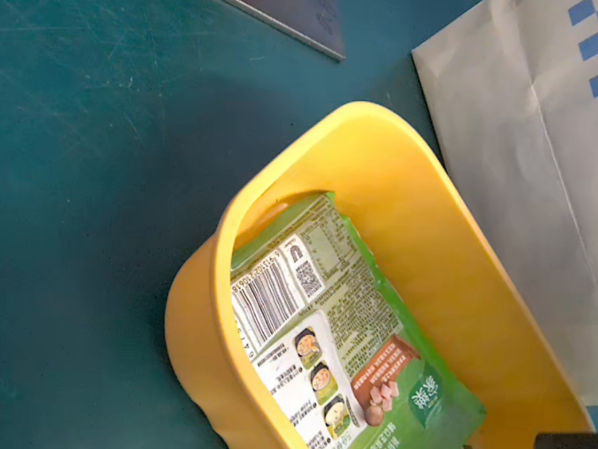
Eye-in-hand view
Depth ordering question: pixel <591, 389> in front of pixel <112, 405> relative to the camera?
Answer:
no
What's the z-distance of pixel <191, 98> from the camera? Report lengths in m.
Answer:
0.24
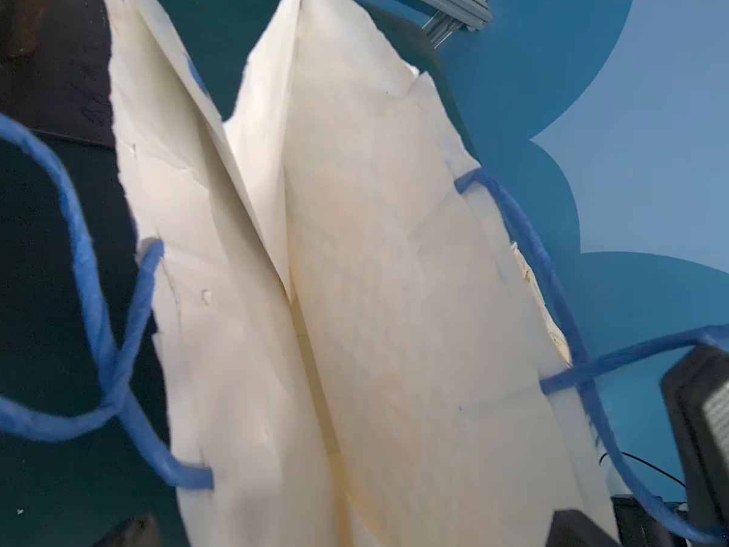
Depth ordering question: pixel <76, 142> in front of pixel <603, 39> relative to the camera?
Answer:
yes
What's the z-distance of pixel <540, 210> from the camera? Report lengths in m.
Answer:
0.67
